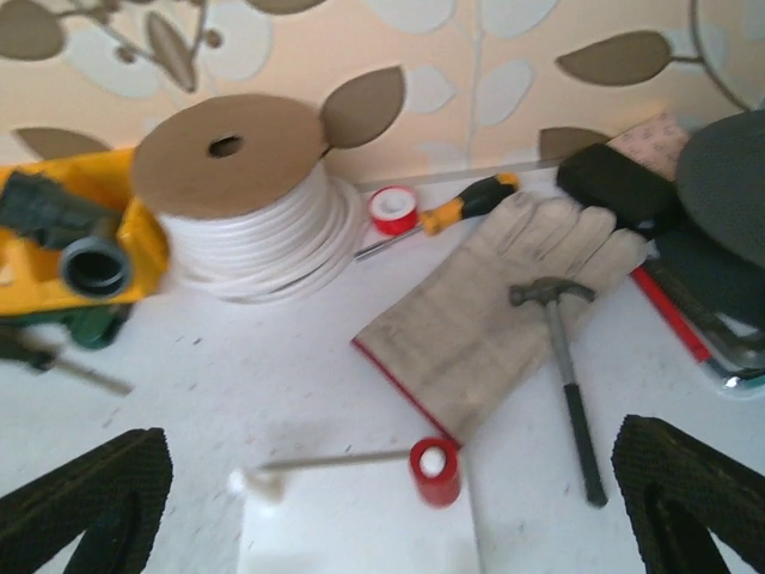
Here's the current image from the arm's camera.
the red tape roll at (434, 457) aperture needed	3 cm
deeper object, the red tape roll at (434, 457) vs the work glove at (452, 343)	the work glove
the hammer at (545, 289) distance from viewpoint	37 cm
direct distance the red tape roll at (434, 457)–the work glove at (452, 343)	12 cm
